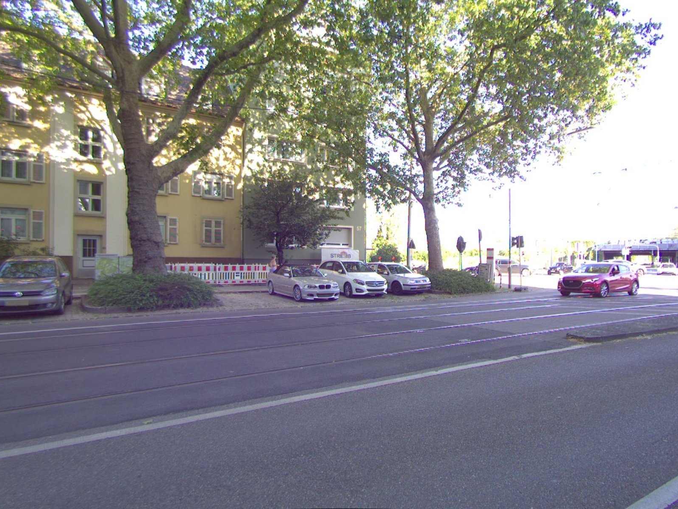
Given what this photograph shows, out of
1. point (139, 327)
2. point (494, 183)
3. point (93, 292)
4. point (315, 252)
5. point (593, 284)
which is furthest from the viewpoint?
point (315, 252)

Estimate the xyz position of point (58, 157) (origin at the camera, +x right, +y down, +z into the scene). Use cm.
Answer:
(-1503, -501, 2267)

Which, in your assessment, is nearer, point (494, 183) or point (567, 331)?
point (567, 331)

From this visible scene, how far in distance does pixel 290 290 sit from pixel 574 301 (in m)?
10.2

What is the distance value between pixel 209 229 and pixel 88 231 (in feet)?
21.6

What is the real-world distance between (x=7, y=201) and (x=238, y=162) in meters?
12.5

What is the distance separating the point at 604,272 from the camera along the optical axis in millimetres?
17609

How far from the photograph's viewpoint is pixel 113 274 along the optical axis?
14.0m

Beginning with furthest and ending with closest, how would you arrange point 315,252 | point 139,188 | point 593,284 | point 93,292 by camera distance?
point 315,252
point 593,284
point 139,188
point 93,292

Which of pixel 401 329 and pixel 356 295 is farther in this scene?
pixel 356 295

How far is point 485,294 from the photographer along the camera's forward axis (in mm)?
17773

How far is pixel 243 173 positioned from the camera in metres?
27.8

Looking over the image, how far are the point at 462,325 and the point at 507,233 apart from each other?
1712 cm

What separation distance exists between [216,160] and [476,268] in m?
17.4

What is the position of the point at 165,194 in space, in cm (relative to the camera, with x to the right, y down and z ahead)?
(-1058, -348, 2568)

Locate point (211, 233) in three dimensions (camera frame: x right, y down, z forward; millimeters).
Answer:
(-8223, -1284, 27125)

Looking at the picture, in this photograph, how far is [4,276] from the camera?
11.3 meters

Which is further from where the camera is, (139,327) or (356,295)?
(356,295)

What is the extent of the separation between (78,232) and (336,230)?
16.6 metres

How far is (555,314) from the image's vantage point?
10592 millimetres

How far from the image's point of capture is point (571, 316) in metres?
10.4

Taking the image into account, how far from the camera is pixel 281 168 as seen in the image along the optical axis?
2920cm

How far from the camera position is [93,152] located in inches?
1049
